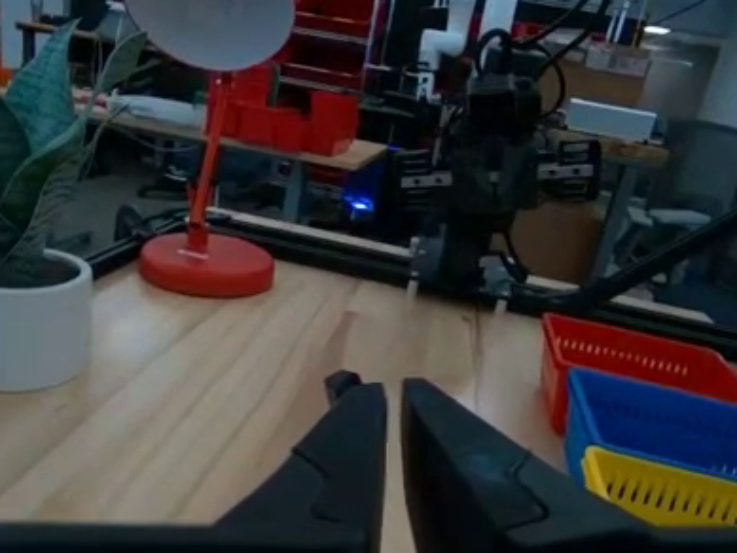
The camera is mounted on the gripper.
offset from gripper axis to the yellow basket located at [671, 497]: 17.1 cm to the right, 16.1 cm down
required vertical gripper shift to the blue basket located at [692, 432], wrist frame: 18.3 cm down
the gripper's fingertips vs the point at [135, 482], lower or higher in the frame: higher
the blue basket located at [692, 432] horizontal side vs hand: right
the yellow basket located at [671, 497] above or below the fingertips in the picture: below
